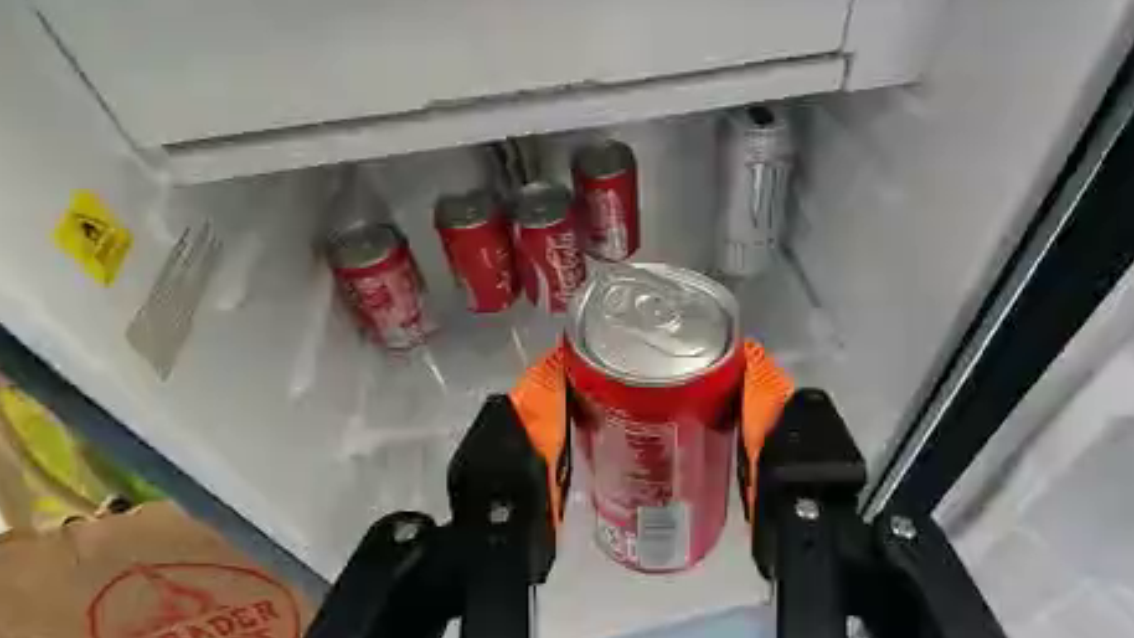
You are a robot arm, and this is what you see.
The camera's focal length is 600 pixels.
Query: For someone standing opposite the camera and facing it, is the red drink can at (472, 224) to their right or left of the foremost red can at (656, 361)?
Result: Right.
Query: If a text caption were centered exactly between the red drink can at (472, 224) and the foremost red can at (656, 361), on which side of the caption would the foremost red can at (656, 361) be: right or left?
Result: Right.
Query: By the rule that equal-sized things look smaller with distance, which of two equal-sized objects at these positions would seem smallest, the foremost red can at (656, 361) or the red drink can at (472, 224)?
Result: The red drink can.
